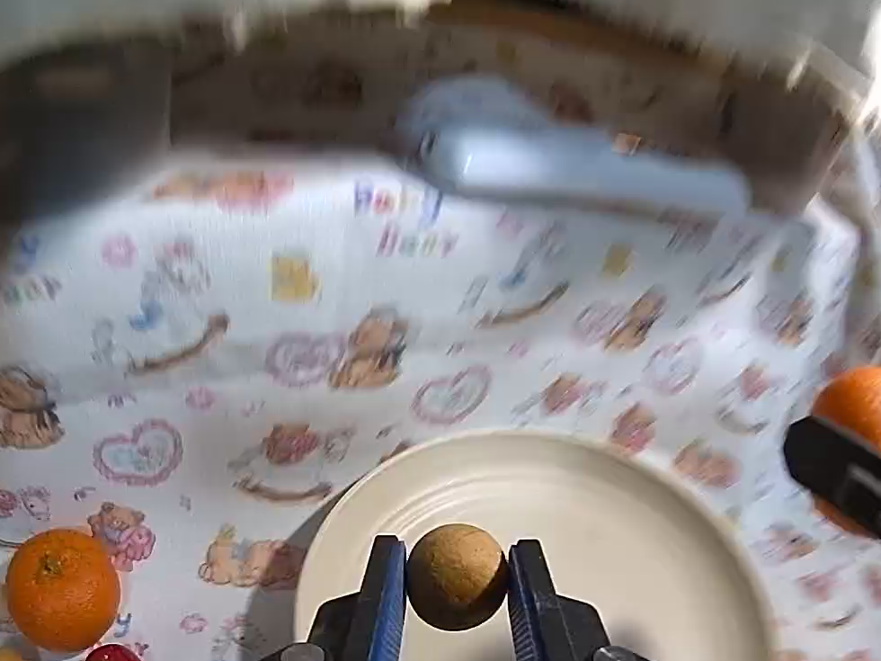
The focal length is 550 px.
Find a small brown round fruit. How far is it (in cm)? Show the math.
Location: (455, 564)
Endpoints: (456, 523), (456, 629)
Size in the image = 629 - 523 = 106 px
Real size: about 2.3 cm
Distance = focal length * real size / size in the image = 550 * 2.3 / 106 = 11.9 cm
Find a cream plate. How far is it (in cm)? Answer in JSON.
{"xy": [630, 543], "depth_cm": 25.0}
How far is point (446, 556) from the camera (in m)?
0.114
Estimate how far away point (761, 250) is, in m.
0.259
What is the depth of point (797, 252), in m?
0.272
